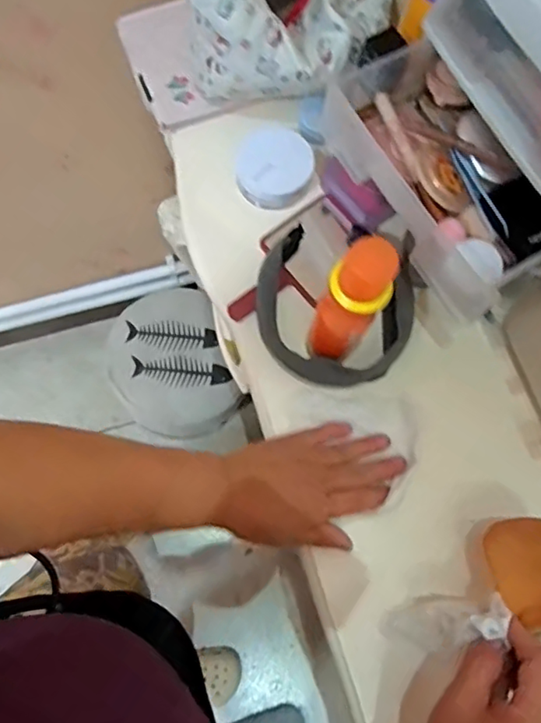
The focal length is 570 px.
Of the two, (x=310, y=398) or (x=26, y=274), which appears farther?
(x=26, y=274)

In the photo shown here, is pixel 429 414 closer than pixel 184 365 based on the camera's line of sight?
Yes

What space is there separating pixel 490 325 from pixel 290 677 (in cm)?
92.5

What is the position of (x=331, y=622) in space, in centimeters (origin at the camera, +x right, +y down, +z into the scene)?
(4.9, 21.1, 47.2)

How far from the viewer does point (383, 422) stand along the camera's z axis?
0.514 metres

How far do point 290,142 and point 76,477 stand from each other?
366 mm

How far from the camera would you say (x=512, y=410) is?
534 mm

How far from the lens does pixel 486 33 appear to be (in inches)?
17.21

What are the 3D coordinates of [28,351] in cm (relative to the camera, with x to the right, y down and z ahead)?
(-55.3, -2.2, 128.3)

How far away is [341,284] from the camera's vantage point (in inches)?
15.65

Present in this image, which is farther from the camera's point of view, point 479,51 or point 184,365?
point 184,365

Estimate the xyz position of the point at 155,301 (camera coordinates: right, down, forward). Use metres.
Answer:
(-0.229, -0.118, 1.122)

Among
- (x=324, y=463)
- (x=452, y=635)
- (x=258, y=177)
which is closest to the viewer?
(x=452, y=635)

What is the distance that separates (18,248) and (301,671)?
0.997 m

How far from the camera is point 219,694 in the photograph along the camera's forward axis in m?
1.099

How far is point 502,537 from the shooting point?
0.443 meters

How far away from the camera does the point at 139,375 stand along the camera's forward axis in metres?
1.089

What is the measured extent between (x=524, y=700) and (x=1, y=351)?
3.933 feet

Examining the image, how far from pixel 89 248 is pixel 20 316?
0.229m

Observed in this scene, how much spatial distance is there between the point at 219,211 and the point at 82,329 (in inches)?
33.22

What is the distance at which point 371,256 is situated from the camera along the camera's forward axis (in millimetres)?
381

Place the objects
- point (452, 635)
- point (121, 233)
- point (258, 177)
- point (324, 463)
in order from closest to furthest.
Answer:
point (452, 635) < point (324, 463) < point (258, 177) < point (121, 233)

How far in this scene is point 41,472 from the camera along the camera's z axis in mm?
346
